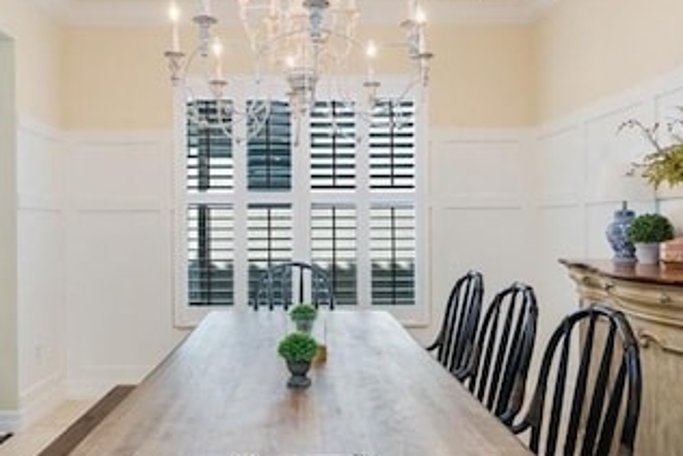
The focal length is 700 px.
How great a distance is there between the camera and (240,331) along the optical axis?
302 centimetres

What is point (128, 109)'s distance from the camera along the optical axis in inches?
204

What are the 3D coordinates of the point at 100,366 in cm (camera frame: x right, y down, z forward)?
(-181, 104, 517)

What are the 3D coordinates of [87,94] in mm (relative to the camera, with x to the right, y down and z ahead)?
(-1905, -1001, 5183)

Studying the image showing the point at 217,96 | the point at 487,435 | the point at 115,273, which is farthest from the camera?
the point at 115,273

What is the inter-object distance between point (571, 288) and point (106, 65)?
366 cm

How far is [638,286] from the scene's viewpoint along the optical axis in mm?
2674

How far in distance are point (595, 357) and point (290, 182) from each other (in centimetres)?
266

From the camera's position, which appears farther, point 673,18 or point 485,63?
point 485,63

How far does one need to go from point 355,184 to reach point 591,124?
176 cm

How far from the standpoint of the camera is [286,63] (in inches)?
113

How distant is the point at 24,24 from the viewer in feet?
14.6

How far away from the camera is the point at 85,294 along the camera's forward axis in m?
5.17

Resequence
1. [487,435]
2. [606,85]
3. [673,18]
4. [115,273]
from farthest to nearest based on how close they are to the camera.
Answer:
[115,273], [606,85], [673,18], [487,435]

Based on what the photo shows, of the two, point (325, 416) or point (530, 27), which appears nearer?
point (325, 416)

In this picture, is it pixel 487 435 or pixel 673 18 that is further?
pixel 673 18

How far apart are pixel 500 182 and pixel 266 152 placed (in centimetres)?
178

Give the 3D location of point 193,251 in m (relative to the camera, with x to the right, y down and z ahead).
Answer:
(-1.13, 0.18, 5.28)

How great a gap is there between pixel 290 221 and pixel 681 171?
3.11 meters

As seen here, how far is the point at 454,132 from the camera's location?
5309mm

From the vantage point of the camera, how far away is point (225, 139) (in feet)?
17.4

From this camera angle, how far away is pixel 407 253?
5.36 metres

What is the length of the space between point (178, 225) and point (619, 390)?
4089 mm
